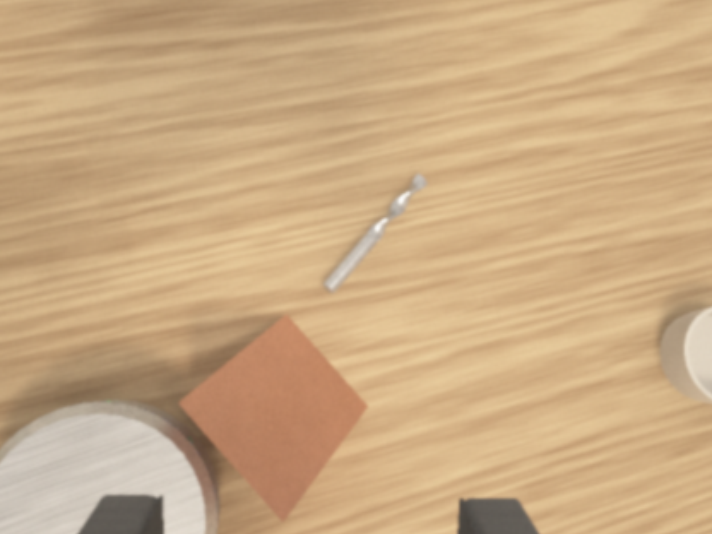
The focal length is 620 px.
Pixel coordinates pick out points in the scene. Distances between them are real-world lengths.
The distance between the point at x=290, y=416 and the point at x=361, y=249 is 3.2 inches.
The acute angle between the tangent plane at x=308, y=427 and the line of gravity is 47°.
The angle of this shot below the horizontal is 75°.
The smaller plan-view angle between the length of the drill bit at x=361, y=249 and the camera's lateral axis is 50°.
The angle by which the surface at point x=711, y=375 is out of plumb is 90°.
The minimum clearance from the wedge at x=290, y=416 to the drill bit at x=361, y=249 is 0.8 inches.
